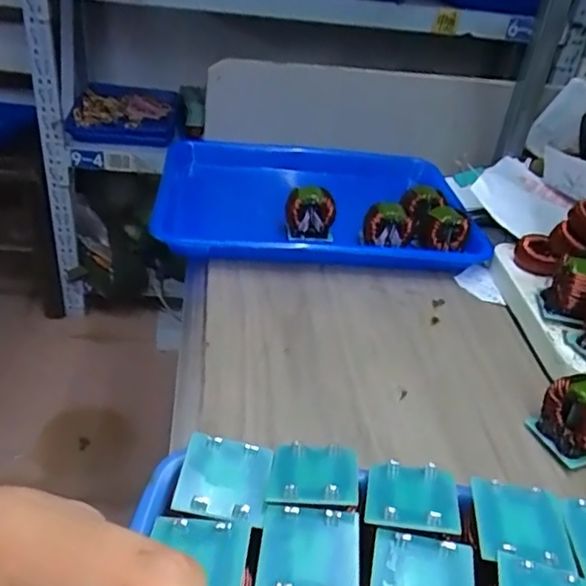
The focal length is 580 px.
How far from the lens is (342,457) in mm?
308

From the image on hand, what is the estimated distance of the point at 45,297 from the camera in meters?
1.628

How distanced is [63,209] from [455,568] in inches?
55.25

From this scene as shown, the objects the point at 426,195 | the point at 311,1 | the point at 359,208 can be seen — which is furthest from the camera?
the point at 311,1

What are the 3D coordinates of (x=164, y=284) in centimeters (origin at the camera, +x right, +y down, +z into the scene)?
(-34.8, -2.3, 157.4)

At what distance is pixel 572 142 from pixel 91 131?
1096mm

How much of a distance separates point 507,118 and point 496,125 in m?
0.020

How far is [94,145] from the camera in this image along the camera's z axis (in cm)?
138.4

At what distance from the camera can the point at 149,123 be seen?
149.4cm

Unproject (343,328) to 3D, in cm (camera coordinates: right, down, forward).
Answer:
(4.3, 3.0, 49.0)

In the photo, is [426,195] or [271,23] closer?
[426,195]

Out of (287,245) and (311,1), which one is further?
(311,1)

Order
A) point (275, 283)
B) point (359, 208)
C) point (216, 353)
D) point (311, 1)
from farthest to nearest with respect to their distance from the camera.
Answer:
point (311, 1) > point (359, 208) > point (275, 283) > point (216, 353)

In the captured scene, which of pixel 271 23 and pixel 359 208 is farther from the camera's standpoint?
pixel 271 23

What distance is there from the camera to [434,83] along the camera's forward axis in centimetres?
72.4

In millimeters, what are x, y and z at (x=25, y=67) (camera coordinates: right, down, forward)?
(-729, -614, 1577)

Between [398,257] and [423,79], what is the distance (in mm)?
293

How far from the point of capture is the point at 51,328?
1.657 meters

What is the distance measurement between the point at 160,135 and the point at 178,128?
65 millimetres

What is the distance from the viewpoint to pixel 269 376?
1.401 feet

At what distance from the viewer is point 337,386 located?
430 mm

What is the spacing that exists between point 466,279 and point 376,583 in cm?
37.0

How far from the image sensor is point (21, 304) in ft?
5.420
